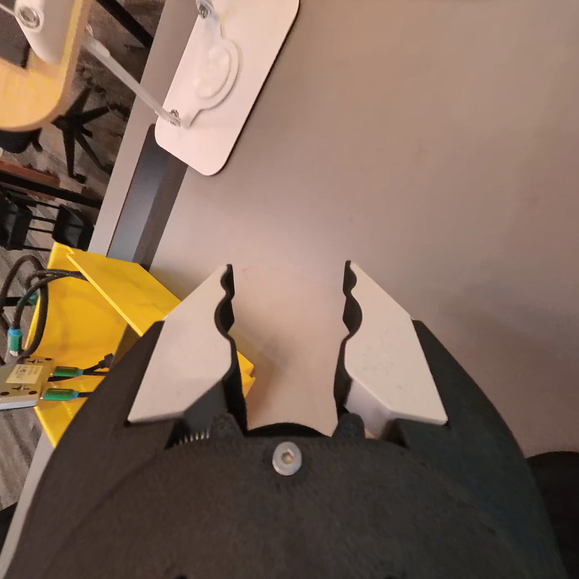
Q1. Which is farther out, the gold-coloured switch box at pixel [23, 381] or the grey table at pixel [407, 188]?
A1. The gold-coloured switch box.

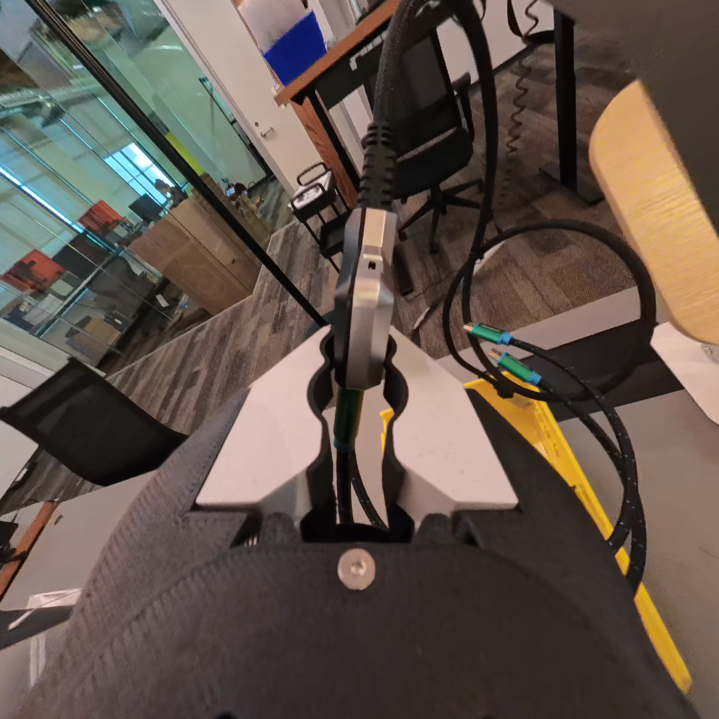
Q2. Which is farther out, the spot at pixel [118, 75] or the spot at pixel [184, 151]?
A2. The spot at pixel [184, 151].

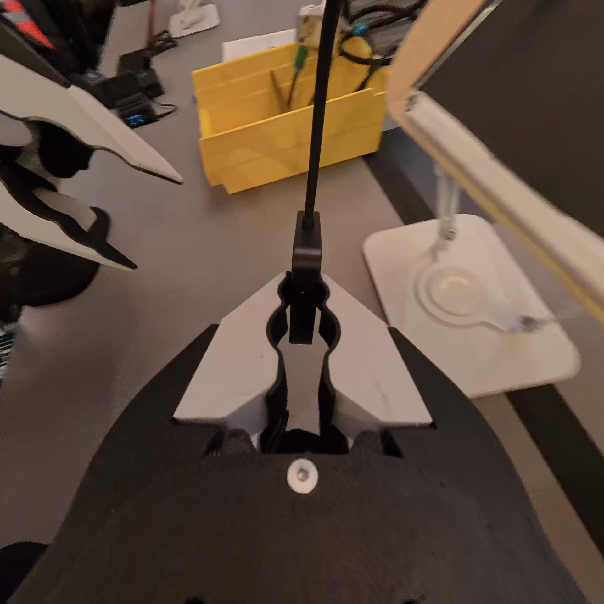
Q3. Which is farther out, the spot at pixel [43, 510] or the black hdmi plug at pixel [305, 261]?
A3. The spot at pixel [43, 510].

